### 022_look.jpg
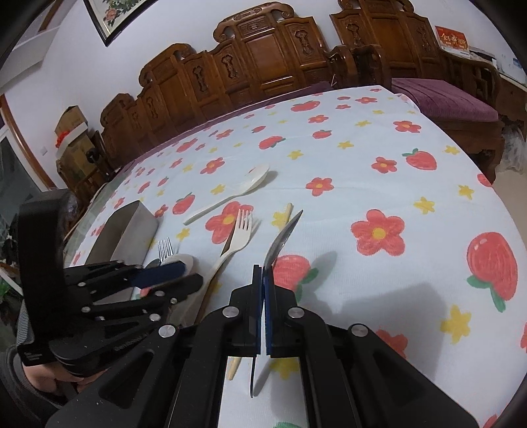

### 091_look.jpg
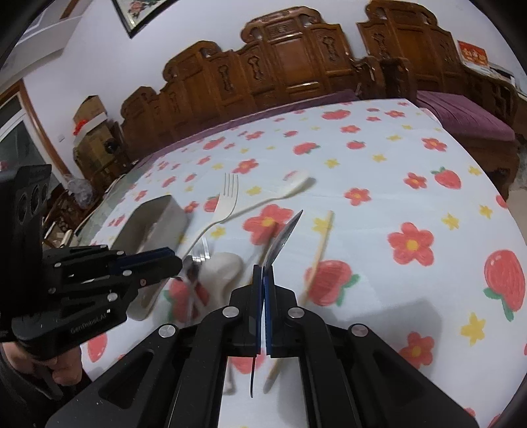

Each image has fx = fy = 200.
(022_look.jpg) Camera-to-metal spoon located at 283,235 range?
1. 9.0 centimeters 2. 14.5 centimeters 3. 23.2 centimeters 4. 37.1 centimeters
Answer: 2.
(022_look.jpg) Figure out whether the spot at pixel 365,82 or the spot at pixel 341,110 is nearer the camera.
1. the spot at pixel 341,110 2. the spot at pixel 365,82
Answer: 1.
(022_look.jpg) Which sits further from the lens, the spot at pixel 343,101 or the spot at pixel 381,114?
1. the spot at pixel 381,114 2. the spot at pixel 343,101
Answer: 2.
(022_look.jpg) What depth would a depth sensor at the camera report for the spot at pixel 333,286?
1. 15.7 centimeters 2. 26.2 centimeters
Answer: 1.
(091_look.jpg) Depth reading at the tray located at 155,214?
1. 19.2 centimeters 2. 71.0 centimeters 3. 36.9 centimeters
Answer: 3.
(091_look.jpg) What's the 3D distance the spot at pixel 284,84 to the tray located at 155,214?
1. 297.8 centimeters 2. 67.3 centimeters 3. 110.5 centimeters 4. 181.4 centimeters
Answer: 3.
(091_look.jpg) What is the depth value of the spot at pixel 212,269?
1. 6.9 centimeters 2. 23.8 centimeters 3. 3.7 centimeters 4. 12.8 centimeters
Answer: 2.
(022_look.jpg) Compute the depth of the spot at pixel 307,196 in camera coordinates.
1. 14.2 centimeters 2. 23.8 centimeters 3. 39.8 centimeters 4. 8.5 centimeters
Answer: 2.
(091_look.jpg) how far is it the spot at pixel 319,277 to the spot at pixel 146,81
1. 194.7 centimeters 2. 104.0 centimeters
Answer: 1.
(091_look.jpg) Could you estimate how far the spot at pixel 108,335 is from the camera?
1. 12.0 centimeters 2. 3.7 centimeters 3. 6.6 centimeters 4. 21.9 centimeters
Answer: 4.
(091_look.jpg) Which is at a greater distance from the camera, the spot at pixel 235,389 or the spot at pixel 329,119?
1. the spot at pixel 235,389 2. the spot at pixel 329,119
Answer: 2.
